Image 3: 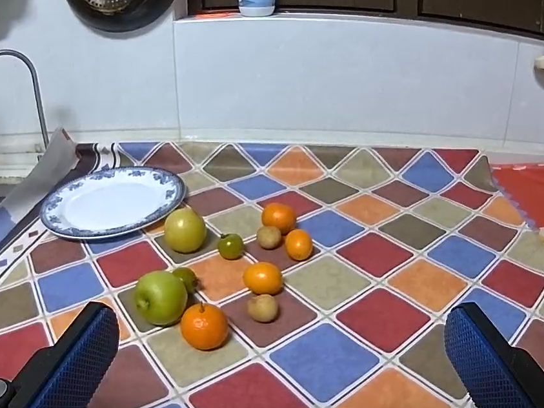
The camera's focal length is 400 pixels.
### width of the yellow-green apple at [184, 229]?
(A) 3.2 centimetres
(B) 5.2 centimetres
B

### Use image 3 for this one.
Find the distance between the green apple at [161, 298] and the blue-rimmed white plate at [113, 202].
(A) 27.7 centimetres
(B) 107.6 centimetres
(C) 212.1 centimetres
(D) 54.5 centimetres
A

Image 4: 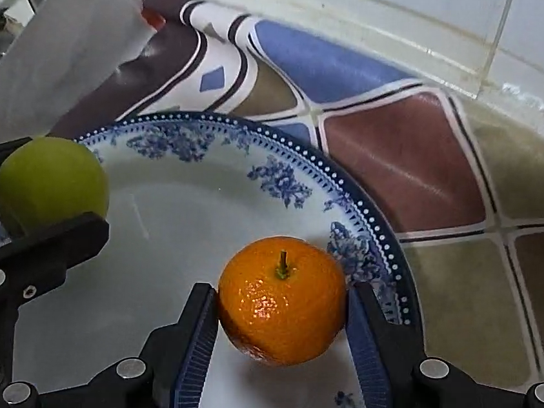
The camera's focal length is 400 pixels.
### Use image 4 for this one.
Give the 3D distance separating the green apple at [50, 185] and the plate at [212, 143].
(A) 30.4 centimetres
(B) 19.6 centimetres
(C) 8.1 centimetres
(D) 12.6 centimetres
C

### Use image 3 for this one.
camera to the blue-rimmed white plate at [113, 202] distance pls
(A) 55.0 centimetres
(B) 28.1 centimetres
A

